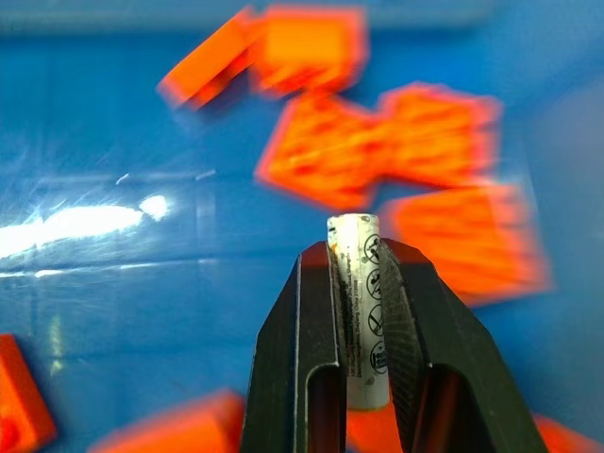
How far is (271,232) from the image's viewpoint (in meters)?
0.124

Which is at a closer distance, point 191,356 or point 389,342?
point 389,342

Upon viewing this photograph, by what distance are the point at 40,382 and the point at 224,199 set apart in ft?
0.255

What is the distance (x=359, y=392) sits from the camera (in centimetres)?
8.7

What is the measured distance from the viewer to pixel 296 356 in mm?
62

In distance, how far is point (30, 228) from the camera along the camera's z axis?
0.120m

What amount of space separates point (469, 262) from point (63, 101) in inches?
5.82

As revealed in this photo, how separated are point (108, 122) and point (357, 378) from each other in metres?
0.116

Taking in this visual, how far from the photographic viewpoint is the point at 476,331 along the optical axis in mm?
65

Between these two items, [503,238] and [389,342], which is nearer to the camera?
[389,342]

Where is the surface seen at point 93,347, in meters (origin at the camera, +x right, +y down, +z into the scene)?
(-0.062, 0.037, 0.112)

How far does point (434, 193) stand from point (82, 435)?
5.19 inches

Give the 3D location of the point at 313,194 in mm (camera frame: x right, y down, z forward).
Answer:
(5, -10, 124)

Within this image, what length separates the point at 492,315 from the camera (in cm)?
12.1

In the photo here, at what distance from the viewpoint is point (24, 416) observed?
0.100 m

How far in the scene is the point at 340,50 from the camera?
0.128 metres

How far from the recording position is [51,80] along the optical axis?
0.129 m

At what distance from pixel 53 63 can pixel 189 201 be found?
0.232 ft

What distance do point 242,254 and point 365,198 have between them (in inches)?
1.80

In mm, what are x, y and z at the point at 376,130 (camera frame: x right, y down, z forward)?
(27, -33, 128)
